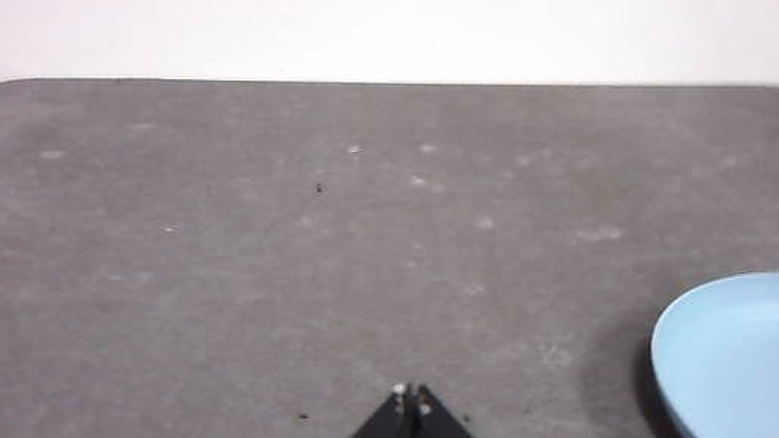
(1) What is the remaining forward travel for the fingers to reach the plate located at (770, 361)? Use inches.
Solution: Around 7.7 inches forward.
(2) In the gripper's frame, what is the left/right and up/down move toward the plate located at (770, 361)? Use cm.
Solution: It's 18.1 centimeters to the right and 9.4 centimeters down in the gripper's frame.
